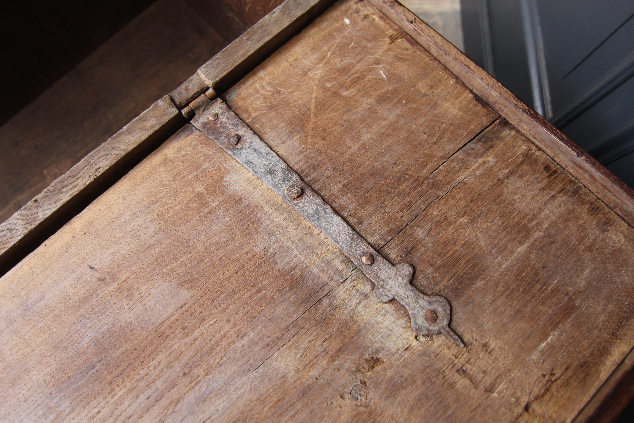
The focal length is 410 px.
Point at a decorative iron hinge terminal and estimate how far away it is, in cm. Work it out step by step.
Pixel: (322, 217)
Edge pixels: (195, 101), (463, 346)
Span in the image = √((463 − 195)² + (346 − 101)²) = 363 px
Real span ≈ 28.0 cm
Distance from the camera = focal length × real span ÷ span in the image = 410 × 28.0 ÷ 363 = 31.6 cm
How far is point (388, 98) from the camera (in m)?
0.346
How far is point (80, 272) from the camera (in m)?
0.316
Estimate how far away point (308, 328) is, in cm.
30.2
